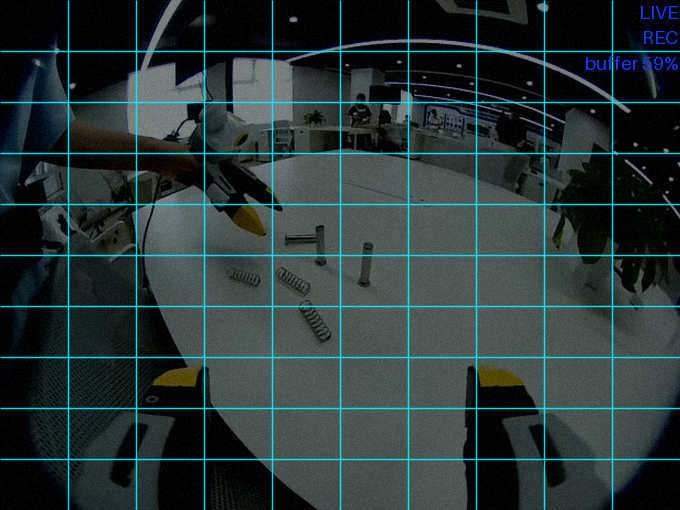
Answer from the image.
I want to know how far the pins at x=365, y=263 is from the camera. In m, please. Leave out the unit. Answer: 0.28
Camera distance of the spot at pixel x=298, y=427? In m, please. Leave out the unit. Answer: 0.15
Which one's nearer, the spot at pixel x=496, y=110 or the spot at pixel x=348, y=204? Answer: spot at pixel x=348, y=204
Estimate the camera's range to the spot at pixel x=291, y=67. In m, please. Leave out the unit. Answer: 4.03
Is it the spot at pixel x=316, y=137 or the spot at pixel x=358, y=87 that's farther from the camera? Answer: spot at pixel x=358, y=87
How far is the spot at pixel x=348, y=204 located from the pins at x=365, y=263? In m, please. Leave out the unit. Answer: 0.28
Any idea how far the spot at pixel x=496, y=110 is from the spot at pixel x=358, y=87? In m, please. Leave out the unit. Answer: 3.85
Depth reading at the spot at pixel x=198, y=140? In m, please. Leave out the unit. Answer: 0.24
